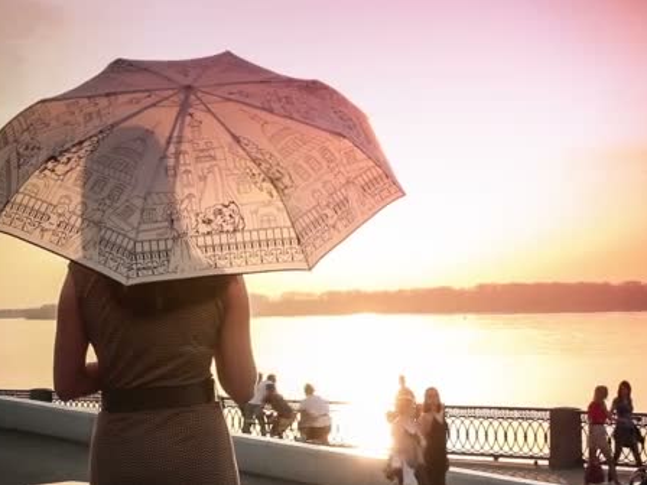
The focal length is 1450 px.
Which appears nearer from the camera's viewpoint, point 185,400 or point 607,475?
point 185,400

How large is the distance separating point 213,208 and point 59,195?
1.75ft

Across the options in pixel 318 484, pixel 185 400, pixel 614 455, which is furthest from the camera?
pixel 614 455

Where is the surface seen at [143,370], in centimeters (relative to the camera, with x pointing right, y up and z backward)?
(-56, -40, -452)

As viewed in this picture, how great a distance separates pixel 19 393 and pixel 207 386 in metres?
34.6

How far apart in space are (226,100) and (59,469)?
12.4 meters

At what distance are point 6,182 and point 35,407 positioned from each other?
51.3 feet

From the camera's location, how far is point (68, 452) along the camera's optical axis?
59.7 ft

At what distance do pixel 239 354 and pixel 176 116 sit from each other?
0.84m

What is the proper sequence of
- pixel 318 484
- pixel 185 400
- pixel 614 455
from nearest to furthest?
pixel 185 400 → pixel 318 484 → pixel 614 455

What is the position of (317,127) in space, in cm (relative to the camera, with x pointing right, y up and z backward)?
(-2, 41, -513)

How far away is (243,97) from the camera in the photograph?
16.4ft

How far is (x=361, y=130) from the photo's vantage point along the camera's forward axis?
5315mm

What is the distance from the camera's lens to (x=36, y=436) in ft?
64.9

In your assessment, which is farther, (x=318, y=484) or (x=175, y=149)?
(x=318, y=484)

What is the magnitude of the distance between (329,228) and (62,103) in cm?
104

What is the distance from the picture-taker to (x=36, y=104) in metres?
5.19

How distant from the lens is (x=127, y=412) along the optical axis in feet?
14.9

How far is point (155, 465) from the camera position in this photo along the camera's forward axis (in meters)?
4.54

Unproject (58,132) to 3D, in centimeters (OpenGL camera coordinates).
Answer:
(-91, 38, -500)

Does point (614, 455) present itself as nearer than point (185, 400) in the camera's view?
No

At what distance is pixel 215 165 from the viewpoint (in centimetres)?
480

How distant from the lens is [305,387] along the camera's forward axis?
28.4 m
